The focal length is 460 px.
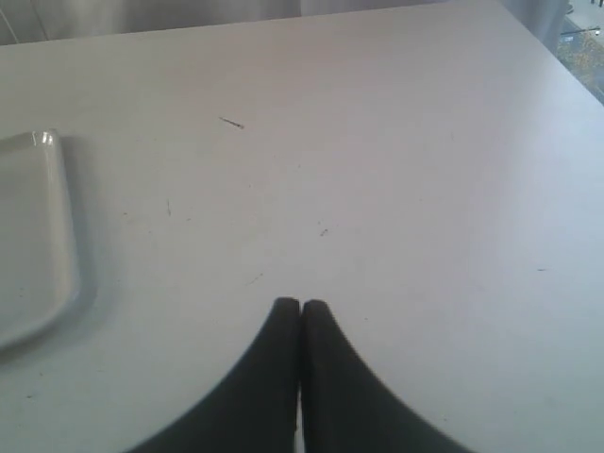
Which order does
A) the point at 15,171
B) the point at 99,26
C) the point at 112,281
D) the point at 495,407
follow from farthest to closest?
the point at 99,26 > the point at 15,171 > the point at 112,281 > the point at 495,407

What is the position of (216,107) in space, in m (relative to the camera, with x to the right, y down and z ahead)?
(-0.087, -0.101, 0.479)

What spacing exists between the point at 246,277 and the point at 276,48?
35.1cm

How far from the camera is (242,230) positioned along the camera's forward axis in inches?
13.42

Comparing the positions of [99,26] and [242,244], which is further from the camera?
[99,26]

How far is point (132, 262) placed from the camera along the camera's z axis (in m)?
0.330

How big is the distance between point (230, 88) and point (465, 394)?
0.384 metres

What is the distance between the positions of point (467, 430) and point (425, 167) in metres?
0.202

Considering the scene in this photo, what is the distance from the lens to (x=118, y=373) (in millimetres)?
267

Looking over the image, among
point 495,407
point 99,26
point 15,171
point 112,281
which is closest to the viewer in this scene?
point 495,407

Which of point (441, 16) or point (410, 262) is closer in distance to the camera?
point (410, 262)

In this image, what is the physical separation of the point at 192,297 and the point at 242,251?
0.154 feet

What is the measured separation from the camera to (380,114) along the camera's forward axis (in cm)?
43.2

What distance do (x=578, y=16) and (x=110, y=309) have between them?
250.0 cm

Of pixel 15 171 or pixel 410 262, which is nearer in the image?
pixel 410 262

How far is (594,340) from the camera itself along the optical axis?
248mm

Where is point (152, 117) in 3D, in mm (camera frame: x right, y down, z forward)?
(-152, -90, 479)

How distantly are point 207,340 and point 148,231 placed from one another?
0.373 ft

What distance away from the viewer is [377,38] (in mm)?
553

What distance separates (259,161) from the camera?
0.401m

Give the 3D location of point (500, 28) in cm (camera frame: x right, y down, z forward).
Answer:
(22.6, -20.0, 53.2)

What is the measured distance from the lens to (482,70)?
46.8cm

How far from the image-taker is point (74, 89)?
0.550 metres
